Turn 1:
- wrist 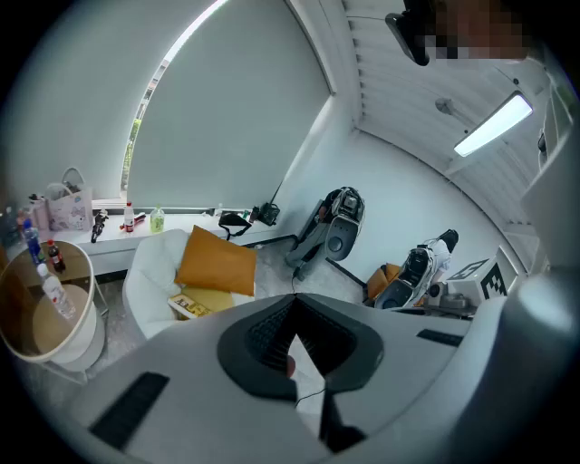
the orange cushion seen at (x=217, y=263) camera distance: 0.79 m
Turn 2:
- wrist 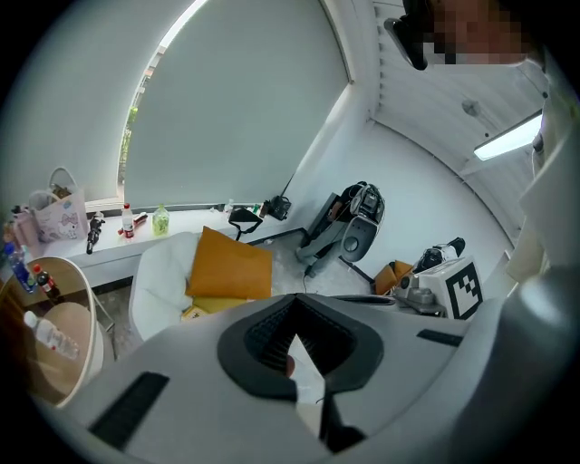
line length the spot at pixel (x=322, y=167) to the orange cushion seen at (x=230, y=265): 1.72 m
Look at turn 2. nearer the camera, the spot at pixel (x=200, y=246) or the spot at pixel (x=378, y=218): The spot at pixel (x=200, y=246)
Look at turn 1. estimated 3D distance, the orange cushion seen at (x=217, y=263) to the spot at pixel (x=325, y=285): 1.70 m
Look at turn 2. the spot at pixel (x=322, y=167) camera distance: 1.79 m
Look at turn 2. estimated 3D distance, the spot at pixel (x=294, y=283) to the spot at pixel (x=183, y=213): 1.32 m
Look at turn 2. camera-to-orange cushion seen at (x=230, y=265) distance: 0.72 m
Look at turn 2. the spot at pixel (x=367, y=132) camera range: 2.01 m
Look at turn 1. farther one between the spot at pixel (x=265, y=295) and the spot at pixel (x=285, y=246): The spot at pixel (x=285, y=246)
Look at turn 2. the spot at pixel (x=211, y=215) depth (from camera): 1.09 m
